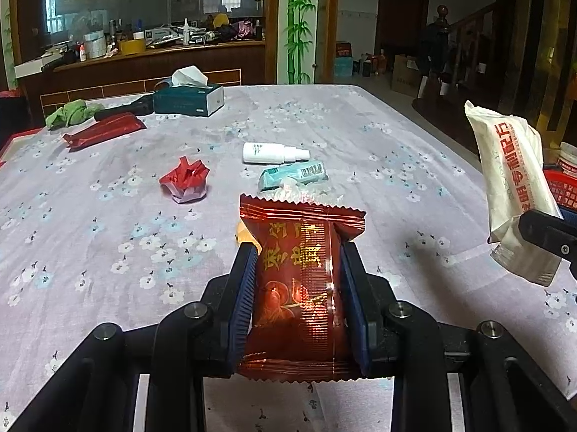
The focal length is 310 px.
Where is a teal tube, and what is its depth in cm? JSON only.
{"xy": [295, 173], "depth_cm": 34.7}
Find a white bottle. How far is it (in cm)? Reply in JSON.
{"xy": [273, 153], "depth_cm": 45.0}
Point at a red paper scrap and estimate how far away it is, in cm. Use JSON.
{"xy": [186, 179], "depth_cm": 35.1}
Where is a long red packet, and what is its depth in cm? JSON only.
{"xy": [106, 130], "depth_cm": 52.6}
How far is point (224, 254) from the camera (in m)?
0.295
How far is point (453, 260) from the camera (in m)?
0.286
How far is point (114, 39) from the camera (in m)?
1.095
